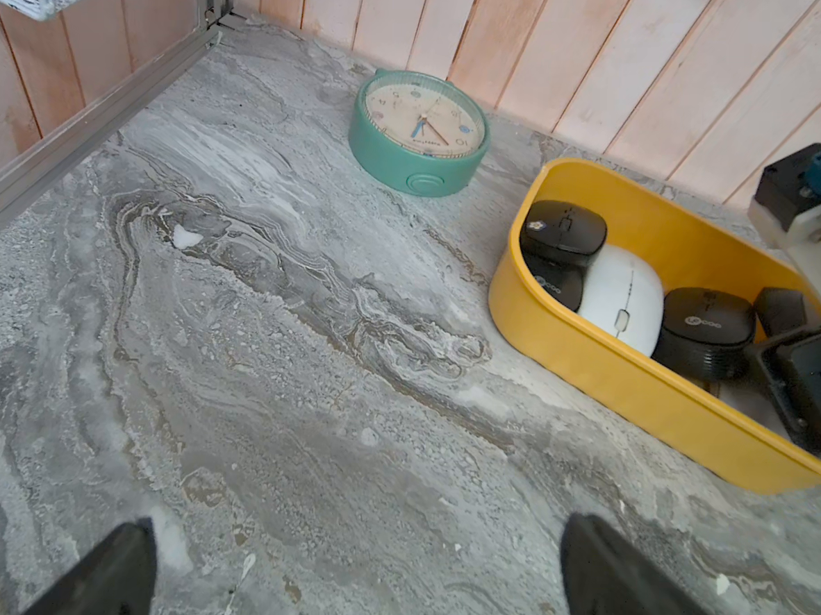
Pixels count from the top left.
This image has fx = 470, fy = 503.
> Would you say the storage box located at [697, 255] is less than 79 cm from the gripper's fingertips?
yes
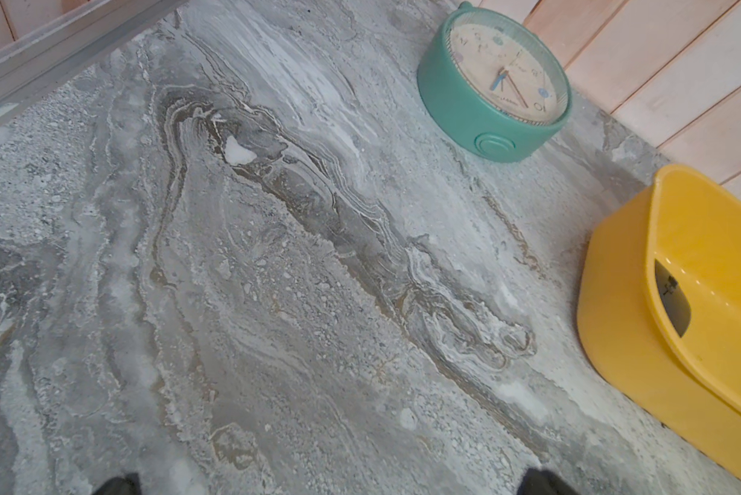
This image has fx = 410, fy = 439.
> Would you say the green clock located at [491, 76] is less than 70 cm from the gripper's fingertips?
yes
